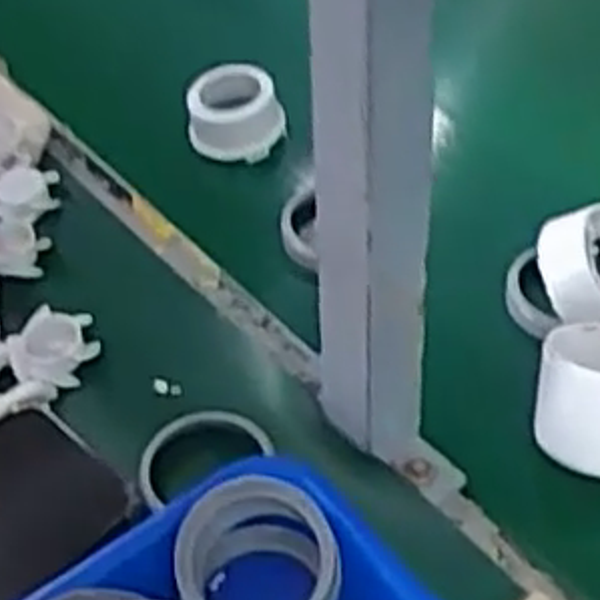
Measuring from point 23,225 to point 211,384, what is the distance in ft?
0.491

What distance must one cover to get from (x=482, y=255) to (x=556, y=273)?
1.727 ft

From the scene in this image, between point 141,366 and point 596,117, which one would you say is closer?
point 141,366

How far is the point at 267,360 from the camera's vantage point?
0.587m

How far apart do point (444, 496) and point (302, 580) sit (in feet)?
0.236

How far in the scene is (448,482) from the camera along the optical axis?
53.6cm

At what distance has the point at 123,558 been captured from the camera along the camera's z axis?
0.494 meters

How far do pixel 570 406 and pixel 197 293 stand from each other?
0.197 metres

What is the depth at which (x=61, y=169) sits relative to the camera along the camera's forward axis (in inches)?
27.05

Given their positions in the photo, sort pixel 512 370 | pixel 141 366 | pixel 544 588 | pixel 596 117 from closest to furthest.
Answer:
pixel 544 588
pixel 141 366
pixel 596 117
pixel 512 370

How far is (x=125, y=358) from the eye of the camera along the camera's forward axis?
0.589m

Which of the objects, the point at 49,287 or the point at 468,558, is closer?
the point at 468,558

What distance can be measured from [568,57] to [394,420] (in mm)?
519

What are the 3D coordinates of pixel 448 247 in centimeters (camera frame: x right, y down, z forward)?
(13.1, -4.6, 110.9)

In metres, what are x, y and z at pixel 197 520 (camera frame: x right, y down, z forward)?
(-0.040, 0.086, 0.494)

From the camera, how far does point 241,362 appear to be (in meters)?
0.586

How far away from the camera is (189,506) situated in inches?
19.61

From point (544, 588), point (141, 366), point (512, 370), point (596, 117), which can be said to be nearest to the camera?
point (544, 588)

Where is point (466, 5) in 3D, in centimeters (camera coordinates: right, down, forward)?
(13.8, -24.5, 103.0)

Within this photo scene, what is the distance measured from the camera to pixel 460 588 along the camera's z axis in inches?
19.63

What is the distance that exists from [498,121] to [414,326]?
57.0 cm

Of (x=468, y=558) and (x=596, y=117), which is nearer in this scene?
(x=468, y=558)

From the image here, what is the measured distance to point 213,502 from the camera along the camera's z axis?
0.493m
